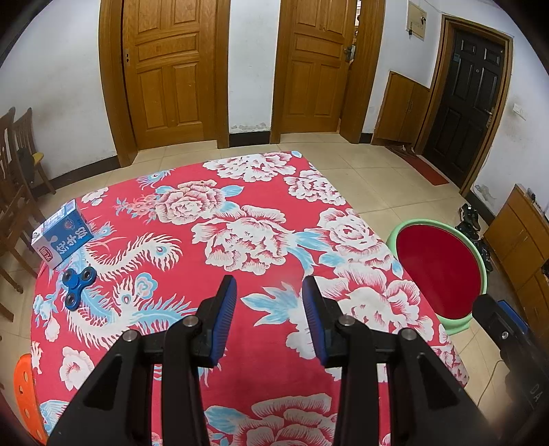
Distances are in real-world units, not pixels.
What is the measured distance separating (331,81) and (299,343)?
7.316 feet

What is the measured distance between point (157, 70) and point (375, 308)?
196.8cm

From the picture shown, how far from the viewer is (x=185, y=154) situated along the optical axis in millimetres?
1554

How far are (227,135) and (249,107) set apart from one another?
0.290 metres

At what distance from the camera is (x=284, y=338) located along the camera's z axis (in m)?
0.186

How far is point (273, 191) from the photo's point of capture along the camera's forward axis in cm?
34.9

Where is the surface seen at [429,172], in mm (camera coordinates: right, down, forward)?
(1729, -599, 1780)

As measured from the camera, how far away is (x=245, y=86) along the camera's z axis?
4.342ft

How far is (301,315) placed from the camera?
0.669ft

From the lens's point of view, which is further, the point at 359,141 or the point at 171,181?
the point at 359,141

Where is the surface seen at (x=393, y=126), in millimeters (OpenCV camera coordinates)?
(1350, -1115, 1870)

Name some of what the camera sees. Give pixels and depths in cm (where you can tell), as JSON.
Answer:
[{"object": "orange stool", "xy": [25, 394]}, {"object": "blue fidget spinner", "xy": [77, 282]}, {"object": "red floral cloth", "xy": [240, 240], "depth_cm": 27.1}]

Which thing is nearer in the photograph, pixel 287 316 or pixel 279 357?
pixel 279 357

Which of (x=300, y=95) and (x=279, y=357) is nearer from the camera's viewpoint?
(x=279, y=357)

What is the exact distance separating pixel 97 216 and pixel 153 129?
5.515 ft

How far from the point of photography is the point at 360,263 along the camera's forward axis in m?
0.253

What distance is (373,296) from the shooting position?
220mm

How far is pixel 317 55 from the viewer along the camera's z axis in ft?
4.659
